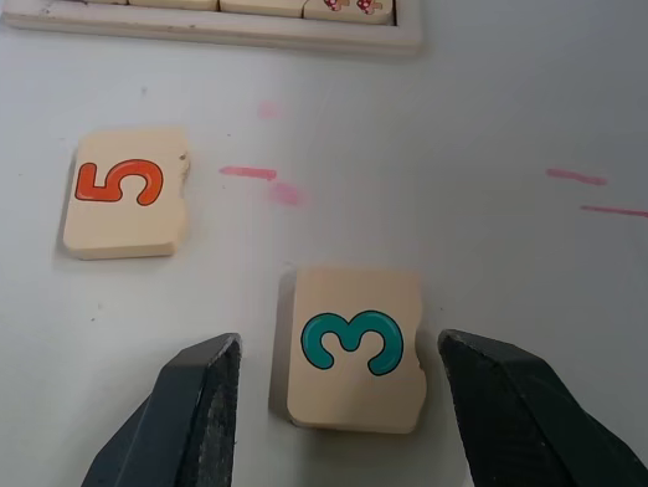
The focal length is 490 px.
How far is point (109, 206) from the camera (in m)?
0.115
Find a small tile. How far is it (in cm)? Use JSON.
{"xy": [127, 208], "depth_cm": 11.5}
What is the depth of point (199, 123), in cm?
13.1
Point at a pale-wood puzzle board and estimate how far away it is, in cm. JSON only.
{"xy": [355, 375], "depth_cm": 9.9}
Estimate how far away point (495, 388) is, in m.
0.075
